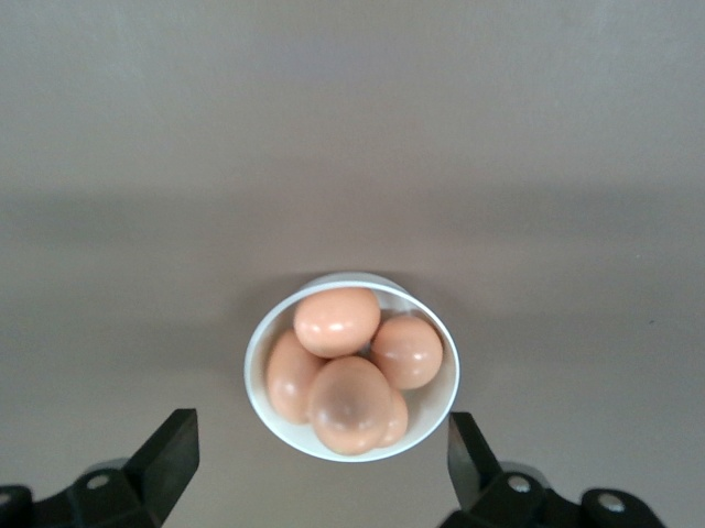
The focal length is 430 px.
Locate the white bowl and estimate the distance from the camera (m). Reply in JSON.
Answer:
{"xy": [425, 410], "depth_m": 0.252}

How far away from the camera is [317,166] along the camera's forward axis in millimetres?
242

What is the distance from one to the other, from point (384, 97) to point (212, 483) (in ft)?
0.989

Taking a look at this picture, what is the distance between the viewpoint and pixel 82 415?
0.989ft

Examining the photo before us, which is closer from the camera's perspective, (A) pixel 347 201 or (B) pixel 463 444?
(B) pixel 463 444

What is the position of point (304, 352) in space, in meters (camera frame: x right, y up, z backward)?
(-0.029, -0.049, -0.242)

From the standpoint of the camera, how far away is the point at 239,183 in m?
0.246

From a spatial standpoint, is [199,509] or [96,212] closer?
[96,212]

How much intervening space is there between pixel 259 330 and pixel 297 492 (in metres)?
0.168

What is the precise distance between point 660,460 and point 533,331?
155 mm

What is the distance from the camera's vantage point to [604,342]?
28.1 cm

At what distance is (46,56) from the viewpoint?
0.223 meters

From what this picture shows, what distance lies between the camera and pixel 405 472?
1.045 ft

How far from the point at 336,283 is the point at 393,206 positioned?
0.058 meters

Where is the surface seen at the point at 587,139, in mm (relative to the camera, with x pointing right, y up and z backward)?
(130, 71, -237)

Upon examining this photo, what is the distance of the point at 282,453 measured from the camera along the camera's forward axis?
313 mm

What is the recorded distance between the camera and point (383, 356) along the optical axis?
0.773 feet

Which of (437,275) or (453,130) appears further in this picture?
(437,275)
